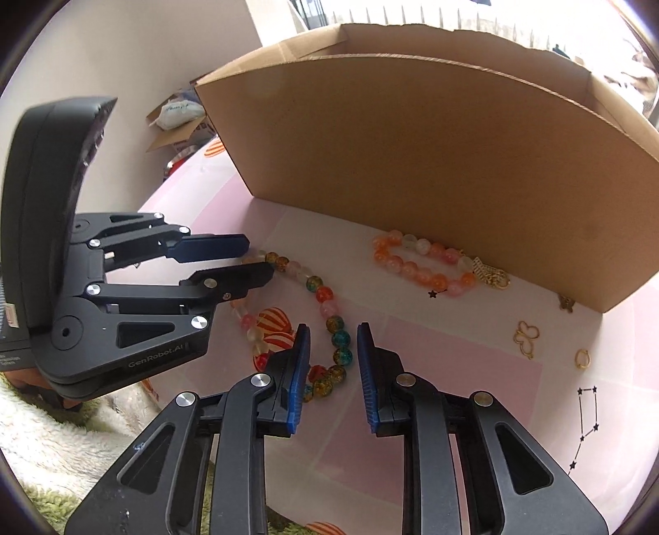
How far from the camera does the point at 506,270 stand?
144 millimetres

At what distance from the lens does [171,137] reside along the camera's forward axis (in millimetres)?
783

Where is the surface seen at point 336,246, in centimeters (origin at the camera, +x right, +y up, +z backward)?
(0.1, 1.9, -18.5)

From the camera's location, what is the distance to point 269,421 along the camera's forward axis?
0.067 metres

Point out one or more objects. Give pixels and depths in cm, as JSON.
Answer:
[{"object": "cardboard box", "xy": [412, 164], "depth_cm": 12.0}]

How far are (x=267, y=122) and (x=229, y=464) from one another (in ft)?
0.560

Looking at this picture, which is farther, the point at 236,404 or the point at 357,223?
the point at 357,223

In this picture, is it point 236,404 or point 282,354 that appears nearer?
point 236,404

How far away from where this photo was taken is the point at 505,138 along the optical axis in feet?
0.255

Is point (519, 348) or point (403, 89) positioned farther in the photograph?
point (519, 348)

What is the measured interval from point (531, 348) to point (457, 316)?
2.25 inches

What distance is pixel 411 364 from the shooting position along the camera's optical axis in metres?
0.135

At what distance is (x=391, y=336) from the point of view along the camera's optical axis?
14.6 centimetres

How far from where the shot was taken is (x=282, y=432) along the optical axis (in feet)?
0.225

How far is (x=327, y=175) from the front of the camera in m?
0.160

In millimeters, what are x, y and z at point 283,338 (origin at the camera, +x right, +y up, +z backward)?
(-32, -41, -153)

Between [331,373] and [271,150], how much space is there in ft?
0.498

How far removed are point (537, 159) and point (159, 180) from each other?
152.6 centimetres
